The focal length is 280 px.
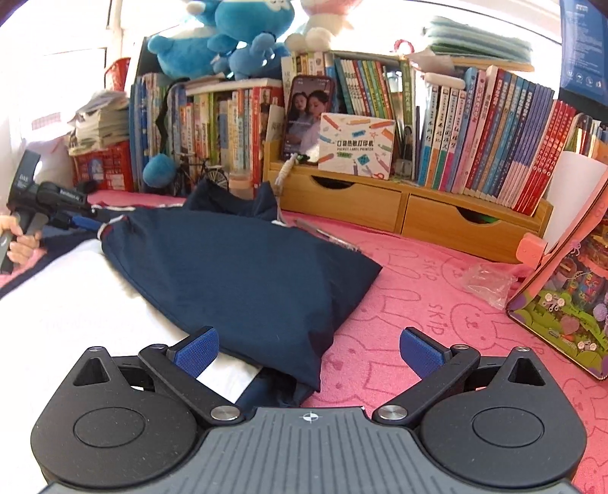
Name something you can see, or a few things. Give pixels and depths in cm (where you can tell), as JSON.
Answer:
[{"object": "plastic wrapper", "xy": [490, 281], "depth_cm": 33.1}, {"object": "colourful box", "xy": [562, 304]}, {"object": "wooden drawer shelf", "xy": [380, 201], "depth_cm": 41.3}]

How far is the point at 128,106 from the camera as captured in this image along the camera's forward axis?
1.713 ft

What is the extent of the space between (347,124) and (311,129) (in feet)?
0.27

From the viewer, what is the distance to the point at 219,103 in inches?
18.78

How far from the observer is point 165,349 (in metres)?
0.08

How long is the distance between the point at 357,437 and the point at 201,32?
0.65 metres

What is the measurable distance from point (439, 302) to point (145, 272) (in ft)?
1.08

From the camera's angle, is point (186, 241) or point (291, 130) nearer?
point (186, 241)

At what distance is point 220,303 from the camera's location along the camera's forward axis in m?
0.24

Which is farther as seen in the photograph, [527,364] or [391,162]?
[391,162]

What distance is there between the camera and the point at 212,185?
0.49 metres

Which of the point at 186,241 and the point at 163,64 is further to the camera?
the point at 163,64

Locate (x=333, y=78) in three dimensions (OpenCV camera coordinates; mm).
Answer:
(38, -310, 407)

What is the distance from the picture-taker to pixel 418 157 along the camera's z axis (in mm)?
390

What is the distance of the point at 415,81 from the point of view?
0.35 m

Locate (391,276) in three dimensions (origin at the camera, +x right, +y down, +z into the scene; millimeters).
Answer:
(100, 17, 344)

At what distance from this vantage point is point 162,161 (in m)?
0.53

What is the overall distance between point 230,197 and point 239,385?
0.38 m
